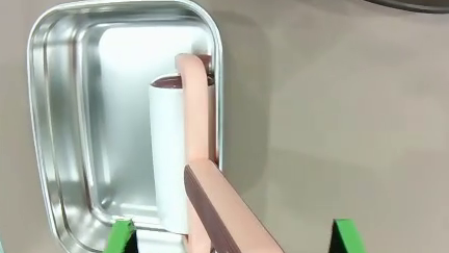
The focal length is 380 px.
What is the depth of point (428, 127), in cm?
26.0
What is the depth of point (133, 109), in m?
0.276
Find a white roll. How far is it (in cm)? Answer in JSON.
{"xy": [165, 94], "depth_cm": 22.5}
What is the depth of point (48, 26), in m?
0.214
